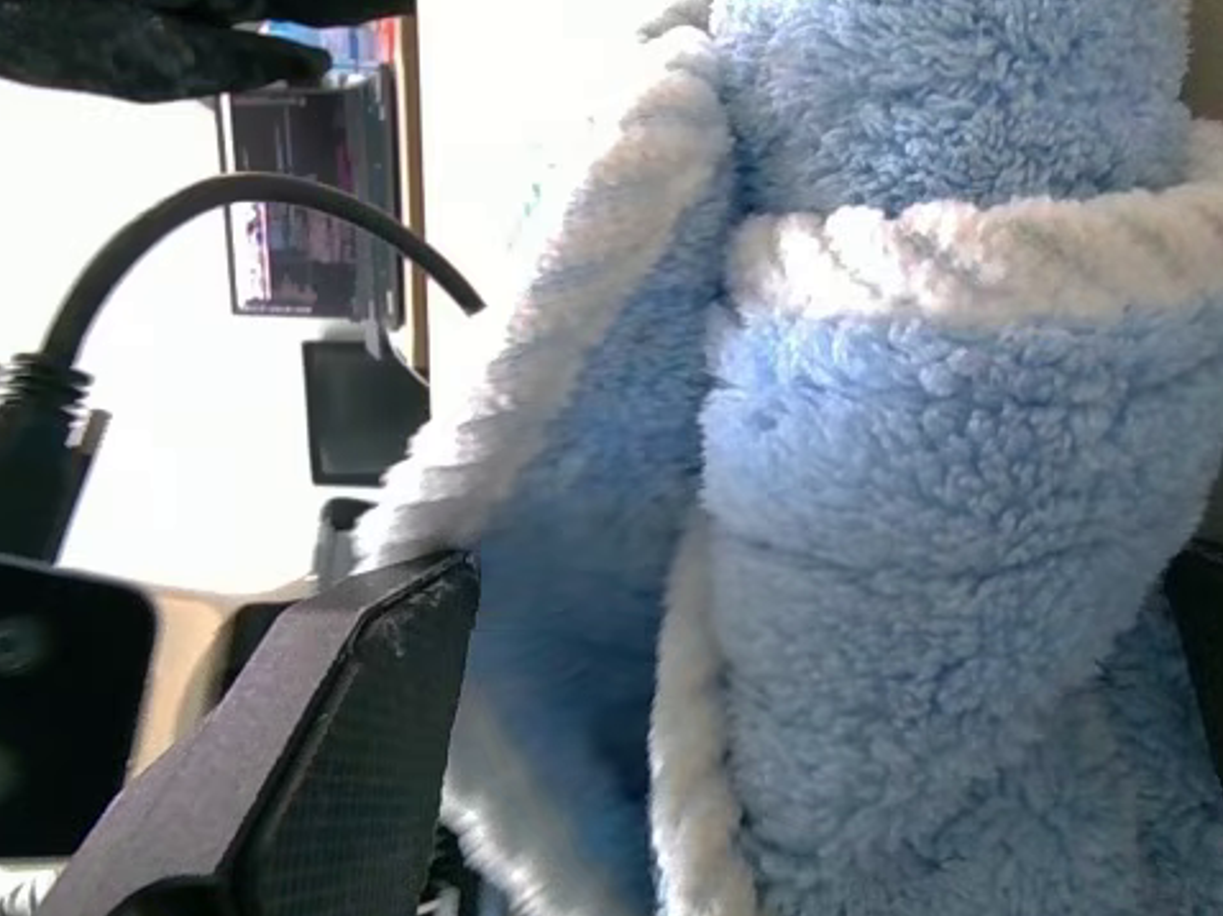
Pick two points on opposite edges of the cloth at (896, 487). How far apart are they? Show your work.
True size: about 7.2 cm
Endpoints: (394, 473), (1205, 496)
Size in pixels = sqrt((1205 - 394)^2 + (496 - 473)^2) = 811 px
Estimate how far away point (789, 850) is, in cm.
8.1
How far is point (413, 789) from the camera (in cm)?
8.2
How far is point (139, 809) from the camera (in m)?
0.06
